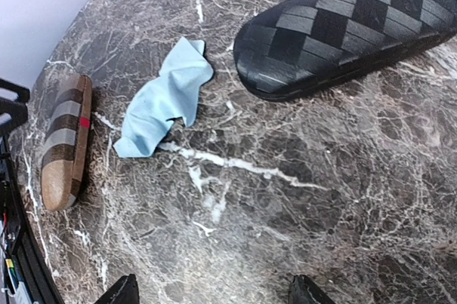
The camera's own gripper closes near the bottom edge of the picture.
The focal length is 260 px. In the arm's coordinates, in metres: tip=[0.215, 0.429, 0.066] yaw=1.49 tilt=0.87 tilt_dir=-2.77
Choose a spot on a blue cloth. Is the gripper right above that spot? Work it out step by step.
Blue cloth: at (167, 98)
Where the gripper would land: (258, 273)
Offset right in the image: about -0.053 m
Offset up in the image: about 0.118 m
Image right, in the arm's axes = (cos(yaw), sin(yaw)) = (cos(1.49), sin(1.49)) = (0.081, 0.997)
Image up, in the arm's axes = (-sin(yaw), cos(yaw)) = (-0.997, 0.081)
Move = offset right * image right + offset up * image up = -0.053 * (0.081, 0.997) + 0.118 * (-0.997, 0.081) = (-0.122, -0.043) m
Target = tip + move = (0.215, 0.429) + (-0.122, -0.043) = (0.093, 0.386) m
Length of the move = sqrt((-0.122)^2 + (-0.043)^2) = 0.129 m
Lined up (within 0.02 m)? 0.129 >= 0.02, so no
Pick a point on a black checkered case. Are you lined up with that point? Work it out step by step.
Black checkered case: at (351, 26)
Where the gripper would land: (258, 273)
Offset right in the image: about 0.075 m
Offset up in the image: about 0.124 m
Image right, in the arm's axes = (cos(yaw), sin(yaw)) = (cos(1.49), sin(1.49)) = (0.081, 0.997)
Image up, in the arm's axes = (-sin(yaw), cos(yaw)) = (-0.997, 0.081)
Move = offset right * image right + offset up * image up = 0.075 * (0.081, 0.997) + 0.124 * (-0.997, 0.081) = (-0.118, 0.085) m
Target = tip + move = (0.215, 0.429) + (-0.118, 0.085) = (0.097, 0.514) m
Length of the move = sqrt((-0.118)^2 + 0.085^2) = 0.145 m
Lined up (within 0.02 m)? 0.145 >= 0.02, so no
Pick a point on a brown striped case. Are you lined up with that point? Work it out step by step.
Brown striped case: at (66, 137)
Where the gripper would land: (258, 273)
Offset right in the image: about -0.173 m
Offset up in the image: about 0.110 m
Image right, in the arm's axes = (cos(yaw), sin(yaw)) = (cos(1.49), sin(1.49)) = (0.081, 0.997)
Image up, in the arm's axes = (-sin(yaw), cos(yaw)) = (-0.997, 0.081)
Move = offset right * image right + offset up * image up = -0.173 * (0.081, 0.997) + 0.110 * (-0.997, 0.081) = (-0.124, -0.164) m
Target = tip + move = (0.215, 0.429) + (-0.124, -0.164) = (0.091, 0.265) m
Length of the move = sqrt((-0.124)^2 + (-0.164)^2) = 0.206 m
Lined up (within 0.02 m)? 0.206 >= 0.02, so no
